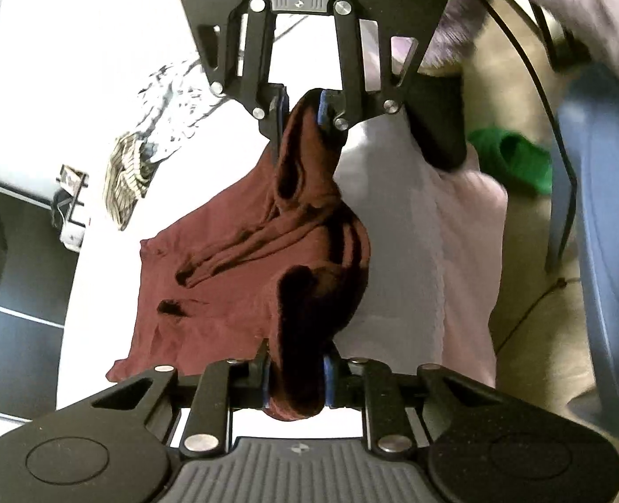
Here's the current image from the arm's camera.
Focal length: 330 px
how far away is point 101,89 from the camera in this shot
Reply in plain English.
Its depth is about 1.106 m.
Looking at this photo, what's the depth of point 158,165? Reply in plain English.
0.619 m or so.
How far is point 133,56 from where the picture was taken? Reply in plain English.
0.979 m from the camera.
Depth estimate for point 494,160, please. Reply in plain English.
It's 0.526 m away.
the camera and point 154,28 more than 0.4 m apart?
Yes.
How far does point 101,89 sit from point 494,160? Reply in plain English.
They're about 1.473 m apart.
